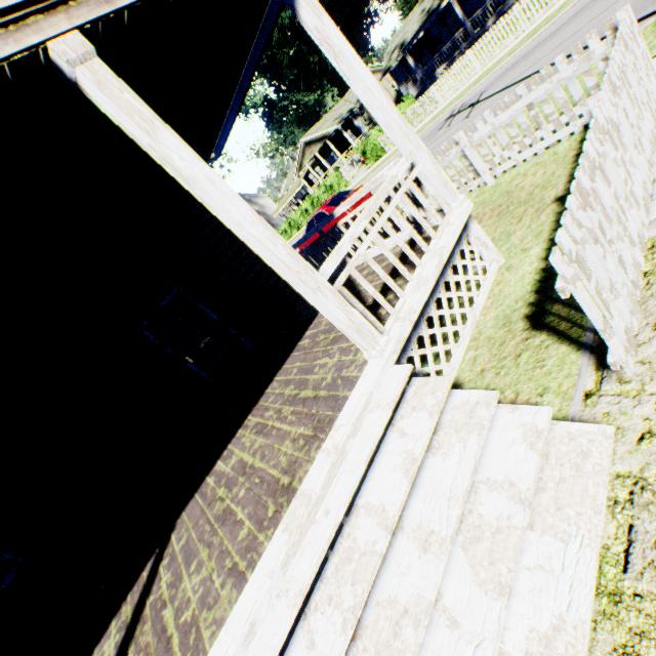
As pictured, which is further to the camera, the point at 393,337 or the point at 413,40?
the point at 413,40

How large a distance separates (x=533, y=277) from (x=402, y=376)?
243 centimetres

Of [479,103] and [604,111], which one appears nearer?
[604,111]

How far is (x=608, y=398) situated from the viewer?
2537mm

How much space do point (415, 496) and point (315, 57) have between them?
253 ft

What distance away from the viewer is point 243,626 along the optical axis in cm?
222

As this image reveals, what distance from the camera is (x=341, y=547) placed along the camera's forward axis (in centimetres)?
244

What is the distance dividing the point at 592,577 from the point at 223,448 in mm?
4489

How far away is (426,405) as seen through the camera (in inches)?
110

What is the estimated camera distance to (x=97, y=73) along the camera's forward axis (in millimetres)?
2326

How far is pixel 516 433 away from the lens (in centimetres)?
248

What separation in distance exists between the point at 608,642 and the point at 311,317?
534 cm

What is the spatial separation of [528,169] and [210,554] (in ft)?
25.2

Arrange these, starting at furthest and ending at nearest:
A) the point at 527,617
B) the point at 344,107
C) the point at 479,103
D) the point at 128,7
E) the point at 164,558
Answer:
1. the point at 344,107
2. the point at 479,103
3. the point at 164,558
4. the point at 128,7
5. the point at 527,617

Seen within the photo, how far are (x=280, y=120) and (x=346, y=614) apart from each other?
80955 mm

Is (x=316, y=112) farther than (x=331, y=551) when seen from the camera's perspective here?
Yes

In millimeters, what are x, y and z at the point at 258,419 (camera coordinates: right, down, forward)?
(-1012, 1342, 4797)

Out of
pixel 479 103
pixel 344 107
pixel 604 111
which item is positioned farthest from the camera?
pixel 344 107

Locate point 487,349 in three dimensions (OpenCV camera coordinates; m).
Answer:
(1.86, 0.25, 3.83)

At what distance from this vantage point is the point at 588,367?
2.81m

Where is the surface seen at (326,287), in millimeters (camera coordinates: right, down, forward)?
(-14, -380, 3076)

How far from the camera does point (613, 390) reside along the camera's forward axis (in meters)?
2.55

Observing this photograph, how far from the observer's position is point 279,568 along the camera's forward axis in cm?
237
